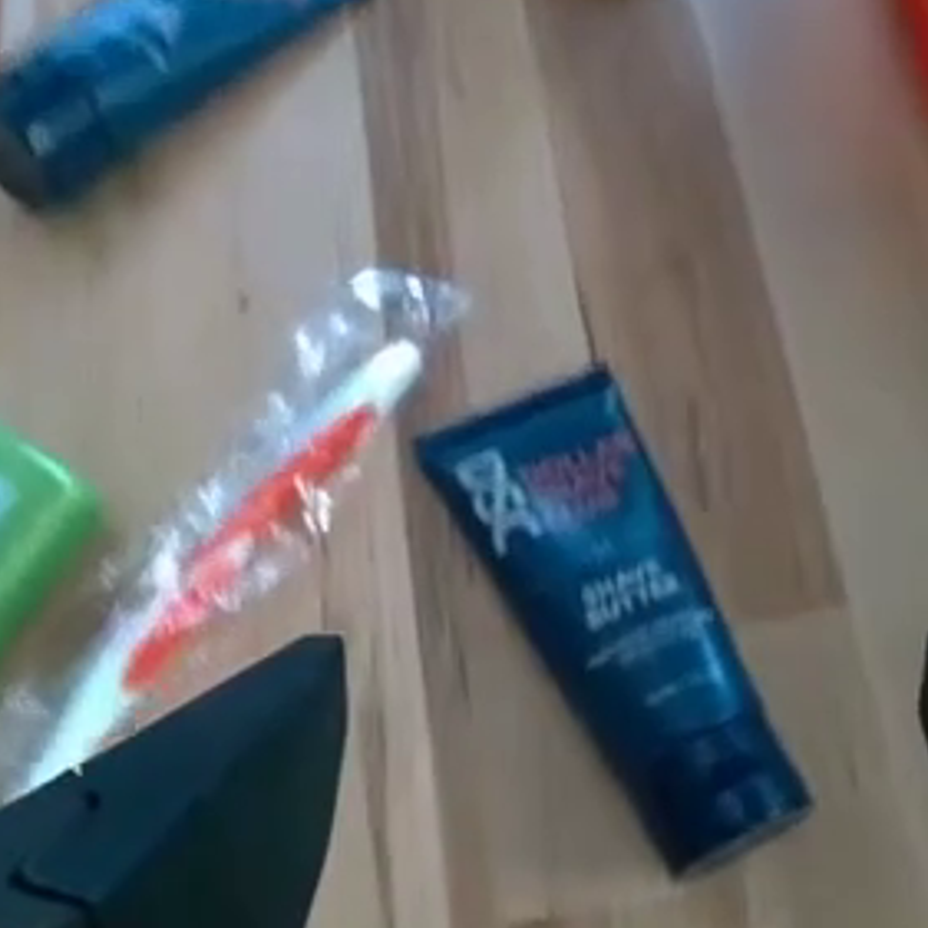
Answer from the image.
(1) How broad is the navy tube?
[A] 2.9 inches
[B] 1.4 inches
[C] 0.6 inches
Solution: [B]
